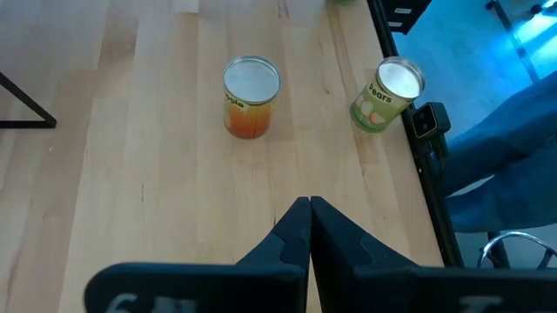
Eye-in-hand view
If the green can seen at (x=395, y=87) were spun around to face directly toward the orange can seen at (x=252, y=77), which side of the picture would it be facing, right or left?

left

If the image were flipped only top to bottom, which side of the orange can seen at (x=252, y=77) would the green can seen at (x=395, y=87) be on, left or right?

right

